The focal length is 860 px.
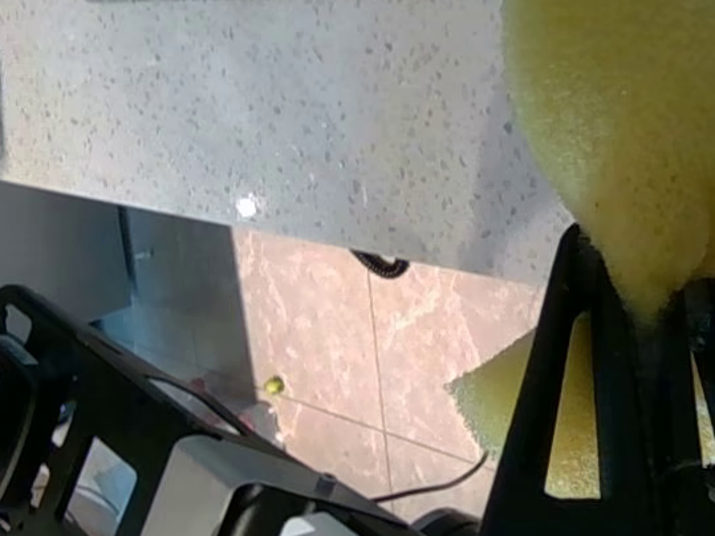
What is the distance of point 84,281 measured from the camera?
2.107 meters

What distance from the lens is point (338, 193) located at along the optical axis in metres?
0.348

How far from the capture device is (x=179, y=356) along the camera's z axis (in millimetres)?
2232

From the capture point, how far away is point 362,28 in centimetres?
31.4

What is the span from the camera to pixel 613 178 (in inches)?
3.74

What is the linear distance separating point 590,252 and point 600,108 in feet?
0.069

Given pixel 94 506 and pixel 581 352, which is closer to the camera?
pixel 581 352

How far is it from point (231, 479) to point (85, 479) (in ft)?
0.426

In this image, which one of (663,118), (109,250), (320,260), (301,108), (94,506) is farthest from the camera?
(109,250)

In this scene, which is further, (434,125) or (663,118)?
(434,125)

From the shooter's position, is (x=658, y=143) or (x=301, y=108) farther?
(x=301, y=108)

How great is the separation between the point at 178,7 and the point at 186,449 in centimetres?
24.4

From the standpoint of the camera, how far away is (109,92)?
443mm

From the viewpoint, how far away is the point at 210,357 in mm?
2141

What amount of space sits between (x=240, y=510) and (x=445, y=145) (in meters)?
0.266

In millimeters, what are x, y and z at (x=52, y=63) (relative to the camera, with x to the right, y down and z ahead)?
(-147, -102, 470)

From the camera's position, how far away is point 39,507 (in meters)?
0.593

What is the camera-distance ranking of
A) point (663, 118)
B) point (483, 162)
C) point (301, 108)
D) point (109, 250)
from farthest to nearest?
1. point (109, 250)
2. point (301, 108)
3. point (483, 162)
4. point (663, 118)

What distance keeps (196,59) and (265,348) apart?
1615 mm

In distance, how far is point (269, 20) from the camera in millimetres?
347

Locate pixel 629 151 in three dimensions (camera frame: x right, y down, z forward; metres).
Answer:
(0.031, -0.013, 0.093)

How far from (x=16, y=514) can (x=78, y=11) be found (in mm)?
329

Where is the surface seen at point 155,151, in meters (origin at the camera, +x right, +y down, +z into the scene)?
(-0.090, -0.054, 0.429)
